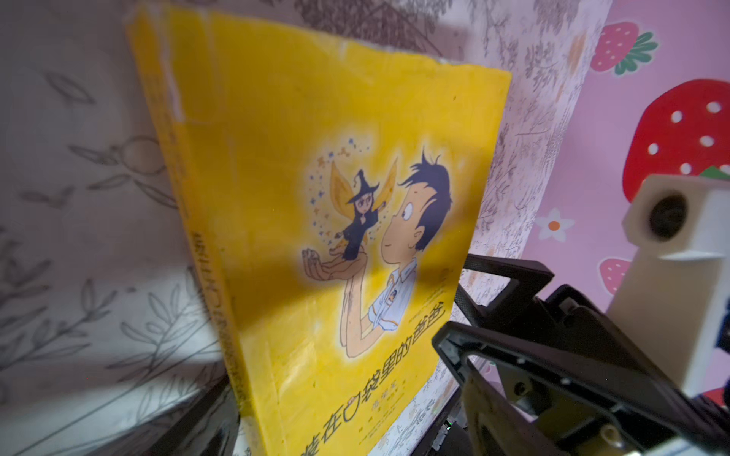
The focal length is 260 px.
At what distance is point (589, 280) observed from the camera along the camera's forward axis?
1.555 feet

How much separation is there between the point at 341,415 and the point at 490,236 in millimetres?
239

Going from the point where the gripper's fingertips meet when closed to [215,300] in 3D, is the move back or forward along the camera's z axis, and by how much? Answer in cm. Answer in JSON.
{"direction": "back", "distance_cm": 2.6}

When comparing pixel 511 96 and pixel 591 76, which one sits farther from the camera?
pixel 591 76

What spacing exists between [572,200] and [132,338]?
2.013ft

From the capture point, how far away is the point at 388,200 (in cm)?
10.1

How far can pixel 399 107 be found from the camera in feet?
0.295

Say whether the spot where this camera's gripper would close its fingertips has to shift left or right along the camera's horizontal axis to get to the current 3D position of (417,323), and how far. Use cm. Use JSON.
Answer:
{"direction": "right", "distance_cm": 3.8}

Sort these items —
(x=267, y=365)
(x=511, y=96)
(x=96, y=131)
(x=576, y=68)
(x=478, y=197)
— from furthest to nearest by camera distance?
(x=576, y=68), (x=511, y=96), (x=478, y=197), (x=267, y=365), (x=96, y=131)

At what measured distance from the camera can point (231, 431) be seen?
8.4 cm

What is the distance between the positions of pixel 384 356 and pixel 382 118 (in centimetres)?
11.5

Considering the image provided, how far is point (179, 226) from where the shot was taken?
6.5cm

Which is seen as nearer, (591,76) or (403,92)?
(403,92)

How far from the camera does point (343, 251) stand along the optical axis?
92 millimetres

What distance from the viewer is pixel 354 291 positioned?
10.4cm

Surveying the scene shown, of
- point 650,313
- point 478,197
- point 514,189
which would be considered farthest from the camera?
point 514,189

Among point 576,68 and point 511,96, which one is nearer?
point 511,96

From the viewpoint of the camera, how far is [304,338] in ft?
0.300

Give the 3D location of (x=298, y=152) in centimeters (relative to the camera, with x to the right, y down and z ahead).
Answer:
(-1.6, -2.1, 6.9)

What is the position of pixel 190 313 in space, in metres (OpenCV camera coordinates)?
(-0.048, 0.021, 0.074)

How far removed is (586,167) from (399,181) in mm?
525

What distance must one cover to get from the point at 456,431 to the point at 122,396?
0.473 meters

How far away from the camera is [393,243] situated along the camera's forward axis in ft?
0.369

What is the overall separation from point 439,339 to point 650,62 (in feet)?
1.776

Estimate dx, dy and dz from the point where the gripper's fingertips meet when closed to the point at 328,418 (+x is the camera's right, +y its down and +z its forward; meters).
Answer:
(-0.013, 0.030, 0.025)

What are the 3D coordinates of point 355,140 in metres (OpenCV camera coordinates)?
(0.000, -0.029, 0.081)

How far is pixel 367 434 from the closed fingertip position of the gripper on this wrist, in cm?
9.7
